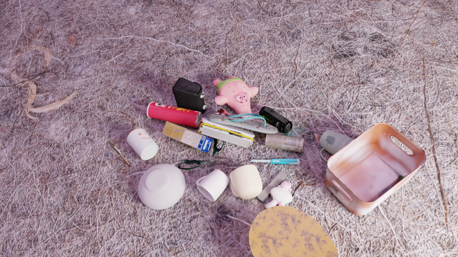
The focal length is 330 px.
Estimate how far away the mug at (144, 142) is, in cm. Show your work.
Edges: (131, 130), (153, 156)
Real span parallel to the image plane ≈ 13.3 cm
Span in pixels = √((153 - 131)² + (156 - 130)²) = 34 px
Depth = focal length · real span / span in pixels = 330 · 13.3 / 34 = 129.1 cm
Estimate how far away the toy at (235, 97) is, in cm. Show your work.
Edges: (217, 90), (258, 90)
Real span parallel to the image plane ≈ 16.7 cm
Span in pixels = 258 - 217 = 41 px
Depth = focal length · real span / span in pixels = 330 · 16.7 / 41 = 134.4 cm
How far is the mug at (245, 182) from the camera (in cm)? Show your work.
Edges: (245, 164), (245, 199)
Real span parallel to the image plane ≈ 11.9 cm
Span in pixels = 199 - 164 = 35 px
Depth = focal length · real span / span in pixels = 330 · 11.9 / 35 = 112.2 cm
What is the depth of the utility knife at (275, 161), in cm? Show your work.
Edges: (250, 161), (299, 161)
Real span parallel to the image plane ≈ 17.8 cm
Span in pixels = 299 - 250 = 49 px
Depth = focal length · real span / span in pixels = 330 · 17.8 / 49 = 119.9 cm
